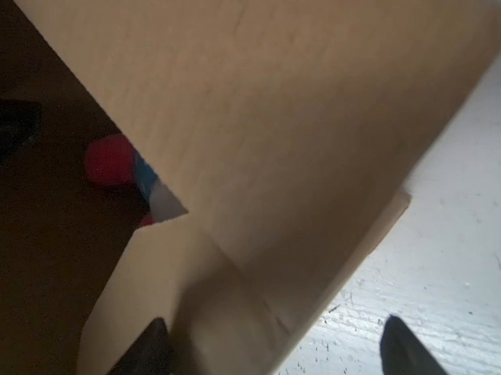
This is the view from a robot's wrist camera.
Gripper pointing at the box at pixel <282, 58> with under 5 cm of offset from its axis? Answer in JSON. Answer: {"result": false}
